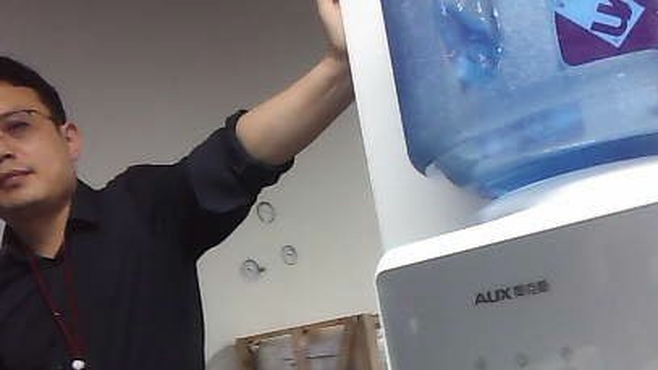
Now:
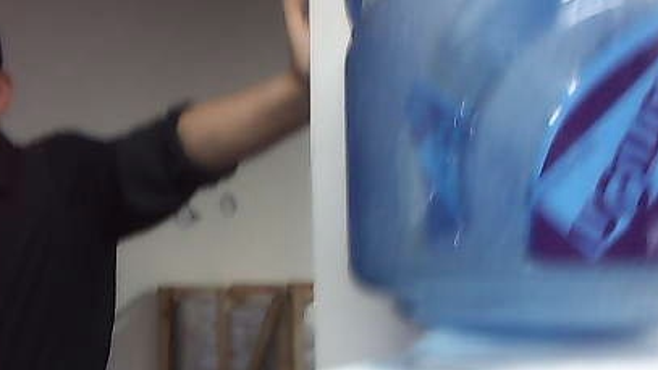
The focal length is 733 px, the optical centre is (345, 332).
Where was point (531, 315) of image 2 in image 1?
[572, 129]
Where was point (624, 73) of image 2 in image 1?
out of view
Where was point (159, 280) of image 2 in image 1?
[236, 335]
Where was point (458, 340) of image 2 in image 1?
[512, 190]
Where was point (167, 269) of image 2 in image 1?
[241, 322]
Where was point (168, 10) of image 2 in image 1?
[207, 92]
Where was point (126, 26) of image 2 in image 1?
[172, 112]
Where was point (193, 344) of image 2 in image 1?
out of view
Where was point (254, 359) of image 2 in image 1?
out of view
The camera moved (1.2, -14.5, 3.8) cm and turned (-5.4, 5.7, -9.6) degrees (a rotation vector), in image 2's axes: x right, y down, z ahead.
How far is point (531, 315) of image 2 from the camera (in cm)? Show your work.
Match in image 1: (572, 129)
Lens distortion: small
With the camera's turn undone = (572, 129) rotated by (5.4, -5.7, 9.6) degrees = (536, 95)
Shift in y = 95 - 315 = -220 px
Pixels from centre = 95 - 332 = -237 px
Depth = (focal length * move down - pixels from centre * move ahead) / shift = (733 * (-14.5) - (-237) * 3.8) / (-220) = (-10628.5 - (-900.6)) / (-220) = -9727.9 / (-220) = 44.2 cm
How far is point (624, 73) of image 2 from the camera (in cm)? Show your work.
Match in image 1: out of view, so can't triangulate
Estimated depth ~ 39.7 cm
